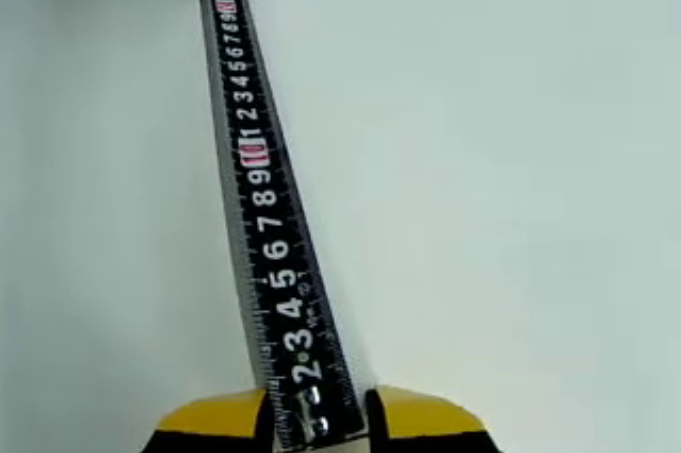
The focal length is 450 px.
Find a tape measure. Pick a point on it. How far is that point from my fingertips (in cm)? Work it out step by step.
Where the fingertips would meet: pixel (323, 387), depth ≈ 12.5 cm
Tape measure: pixel (288, 322), depth ≈ 13.3 cm
Forward = object depth - fingertip depth = 13.3 - 12.5 = 0.8 cm
Right of the fingertips ≈ -1.1 cm
Down from the fingertips ≈ -1.9 cm
Straight-line distance = √(forward² + right² + down²) = √(0.8² + (-1.1)² + (-1.9)²) = 2.3 cm
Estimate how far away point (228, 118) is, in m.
0.176
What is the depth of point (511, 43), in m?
0.211
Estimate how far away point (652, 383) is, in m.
0.117
